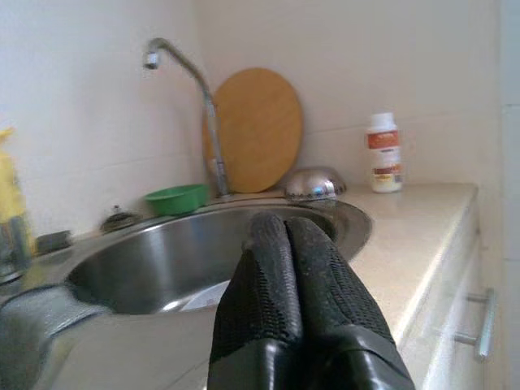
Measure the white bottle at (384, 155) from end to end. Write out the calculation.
Real size ≈ 12.9 cm
Edges: (380, 114), (388, 191)
Apparent size = sqrt((388 - 380)^2 + (191 - 114)^2) = 77 px
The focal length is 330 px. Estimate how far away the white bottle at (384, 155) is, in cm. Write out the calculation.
Distance from the camera = focal length * real size / apparent size = 330 * 12.9 / 77 = 55.3 cm
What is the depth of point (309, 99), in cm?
69.0
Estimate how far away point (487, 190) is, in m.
0.525
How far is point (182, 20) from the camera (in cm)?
81.7
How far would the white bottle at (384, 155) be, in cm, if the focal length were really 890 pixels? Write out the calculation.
Distance from the camera = focal length * real size / apparent size = 890 * 12.9 / 77 = 149.1 cm
